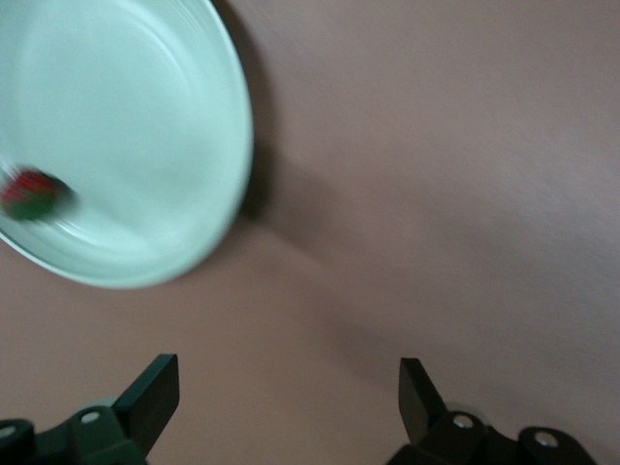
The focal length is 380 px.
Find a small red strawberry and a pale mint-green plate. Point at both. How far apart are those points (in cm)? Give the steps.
Small red strawberry: pixel (29, 196), depth ~ 22.6 cm
Pale mint-green plate: pixel (126, 102), depth ~ 21.3 cm
Gap across the image ~ 8.4 cm
Depth gap = 22.6 - 21.3 = 1.3 cm
Distance = sqrt(gap across the image**2 + depth gap**2) = sqrt(8.4**2 + 1.3**2) = 8.5 cm
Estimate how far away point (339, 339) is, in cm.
25.0
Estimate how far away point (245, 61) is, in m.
0.202
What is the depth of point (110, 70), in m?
0.209
